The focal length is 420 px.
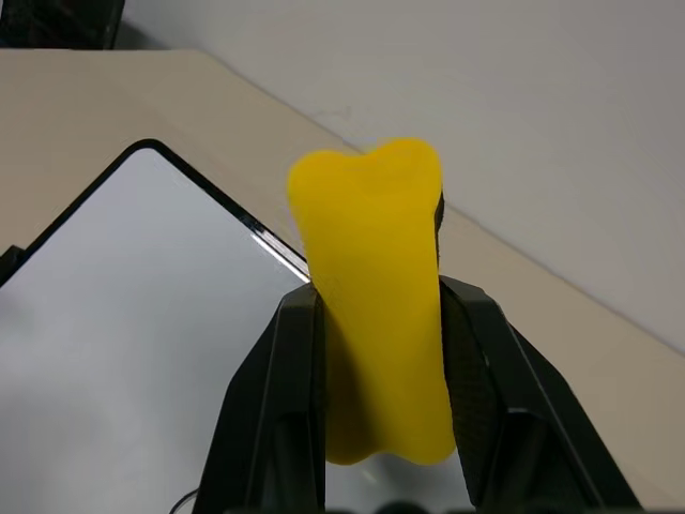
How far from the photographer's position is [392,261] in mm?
83

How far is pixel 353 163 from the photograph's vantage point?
92 millimetres

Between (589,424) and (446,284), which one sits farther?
(446,284)

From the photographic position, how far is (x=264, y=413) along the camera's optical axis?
0.062m

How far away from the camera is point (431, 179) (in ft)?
0.301

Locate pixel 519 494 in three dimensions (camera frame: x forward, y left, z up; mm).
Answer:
(66, -29, -38)

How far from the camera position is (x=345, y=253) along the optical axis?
83 millimetres

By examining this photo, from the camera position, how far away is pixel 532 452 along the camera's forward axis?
0.064m

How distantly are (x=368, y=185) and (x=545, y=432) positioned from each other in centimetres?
5.3

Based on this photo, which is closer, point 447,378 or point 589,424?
point 589,424

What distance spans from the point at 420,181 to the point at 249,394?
5.5 cm

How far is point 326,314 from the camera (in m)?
0.088

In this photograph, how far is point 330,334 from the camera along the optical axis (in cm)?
8.9

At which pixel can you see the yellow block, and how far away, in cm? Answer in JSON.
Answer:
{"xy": [376, 311], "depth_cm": 8.7}

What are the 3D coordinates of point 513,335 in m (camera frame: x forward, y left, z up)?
(0.071, -0.030, -0.013)

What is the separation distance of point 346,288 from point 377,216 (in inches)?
0.63

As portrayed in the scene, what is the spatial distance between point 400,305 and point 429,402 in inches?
0.84
